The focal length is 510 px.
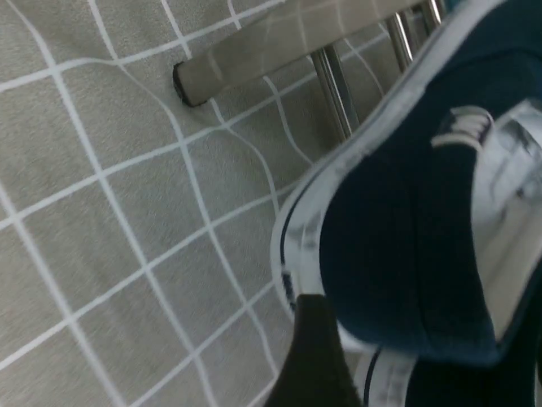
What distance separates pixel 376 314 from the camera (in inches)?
6.47

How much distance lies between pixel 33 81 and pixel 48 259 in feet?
0.236

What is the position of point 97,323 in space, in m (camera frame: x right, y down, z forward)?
(-0.074, 0.052, 0.216)

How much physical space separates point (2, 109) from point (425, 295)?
17.0cm

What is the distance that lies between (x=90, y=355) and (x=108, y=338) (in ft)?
0.033

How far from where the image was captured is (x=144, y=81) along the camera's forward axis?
24.0 cm

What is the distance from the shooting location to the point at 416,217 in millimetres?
162

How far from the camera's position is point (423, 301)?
0.512 feet

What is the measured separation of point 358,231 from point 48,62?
0.142 metres

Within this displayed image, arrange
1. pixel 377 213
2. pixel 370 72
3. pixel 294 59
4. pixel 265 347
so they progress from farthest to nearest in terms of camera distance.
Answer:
pixel 370 72 > pixel 265 347 > pixel 294 59 > pixel 377 213

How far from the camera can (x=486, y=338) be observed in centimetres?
15.0

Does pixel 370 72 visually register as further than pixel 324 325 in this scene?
Yes

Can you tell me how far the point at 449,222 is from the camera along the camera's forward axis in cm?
15.8

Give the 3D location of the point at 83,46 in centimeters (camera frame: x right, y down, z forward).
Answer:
(-8.1, -6.8, 21.8)

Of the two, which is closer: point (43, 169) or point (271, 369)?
point (43, 169)

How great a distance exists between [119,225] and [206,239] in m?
0.047

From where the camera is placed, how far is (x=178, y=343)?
241 millimetres

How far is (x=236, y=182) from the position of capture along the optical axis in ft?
0.877

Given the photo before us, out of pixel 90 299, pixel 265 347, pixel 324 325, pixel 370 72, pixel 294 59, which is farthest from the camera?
pixel 370 72

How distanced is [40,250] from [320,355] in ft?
0.499

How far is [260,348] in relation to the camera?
0.274 m

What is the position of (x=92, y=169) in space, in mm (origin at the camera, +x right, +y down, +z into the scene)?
(-78, -15, 219)

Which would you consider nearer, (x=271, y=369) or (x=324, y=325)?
(x=324, y=325)
